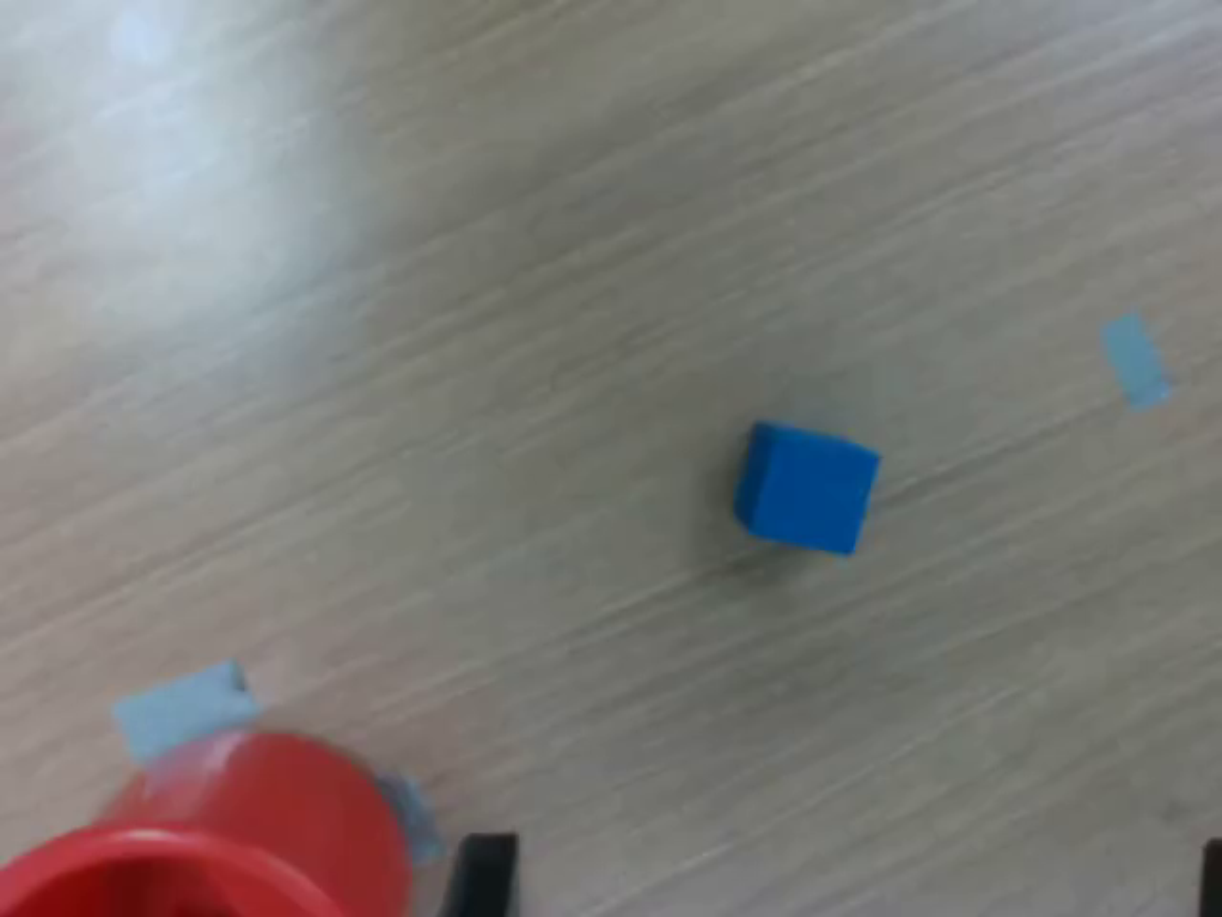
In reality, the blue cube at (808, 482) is 31 millimetres wide.
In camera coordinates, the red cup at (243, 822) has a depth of 238 millimetres.
